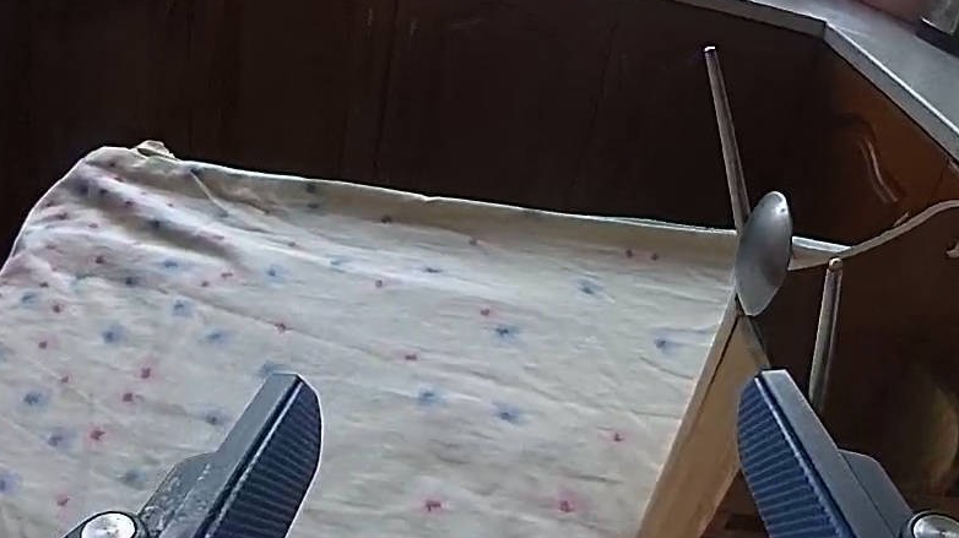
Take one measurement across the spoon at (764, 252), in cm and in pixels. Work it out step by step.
Physical span ≈ 3.8 cm
Edge pixels: (755, 319), (773, 193)
Span in the image = √((773 − 755)² + (319 − 193)²) = 127 px
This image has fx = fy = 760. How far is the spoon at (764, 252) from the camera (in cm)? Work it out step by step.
Depth = focal length × physical span ÷ span in the image = 760 × 3.8 ÷ 127 = 22.7 cm
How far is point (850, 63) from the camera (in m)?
1.103
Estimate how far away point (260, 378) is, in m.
0.348
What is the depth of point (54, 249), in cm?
38.7
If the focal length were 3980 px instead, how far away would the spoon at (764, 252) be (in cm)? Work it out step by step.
Depth = focal length × physical span ÷ span in the image = 3980 × 3.8 ÷ 127 = 119.1 cm
